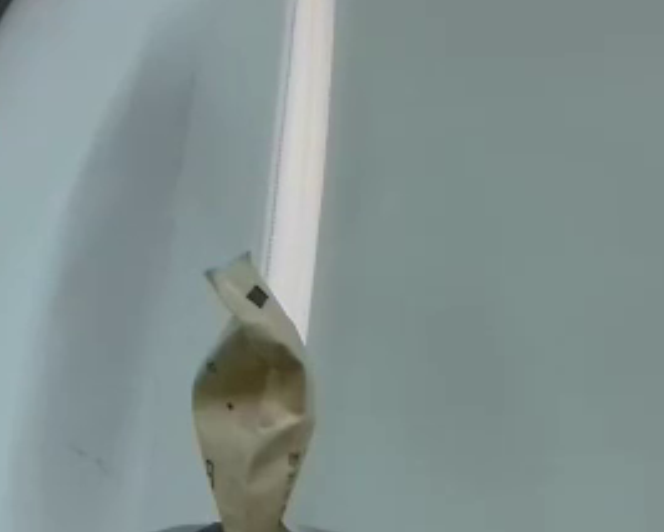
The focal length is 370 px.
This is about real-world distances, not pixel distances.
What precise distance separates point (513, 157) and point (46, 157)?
605 mm

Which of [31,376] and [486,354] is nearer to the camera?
[486,354]

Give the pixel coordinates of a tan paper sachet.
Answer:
[252, 433]

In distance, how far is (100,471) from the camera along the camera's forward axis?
0.892ft

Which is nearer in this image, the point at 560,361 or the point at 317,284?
the point at 560,361

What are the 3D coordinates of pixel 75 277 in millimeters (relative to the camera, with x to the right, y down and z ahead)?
(-276, 4, 351)

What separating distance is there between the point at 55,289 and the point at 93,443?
0.647 feet

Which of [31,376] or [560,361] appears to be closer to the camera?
[560,361]

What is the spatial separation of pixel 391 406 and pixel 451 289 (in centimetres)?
11.3

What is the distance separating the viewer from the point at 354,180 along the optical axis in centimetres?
39.1

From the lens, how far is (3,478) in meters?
0.393

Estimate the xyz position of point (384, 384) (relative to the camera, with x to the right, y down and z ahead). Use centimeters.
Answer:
(4.9, 10.4, 32.9)

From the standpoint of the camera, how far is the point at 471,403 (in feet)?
0.964

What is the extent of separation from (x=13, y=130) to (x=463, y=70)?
83.9 cm

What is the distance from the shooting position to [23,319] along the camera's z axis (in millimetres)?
413

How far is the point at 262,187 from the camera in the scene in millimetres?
349

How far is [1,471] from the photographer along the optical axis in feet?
1.309

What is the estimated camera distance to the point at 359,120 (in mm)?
405
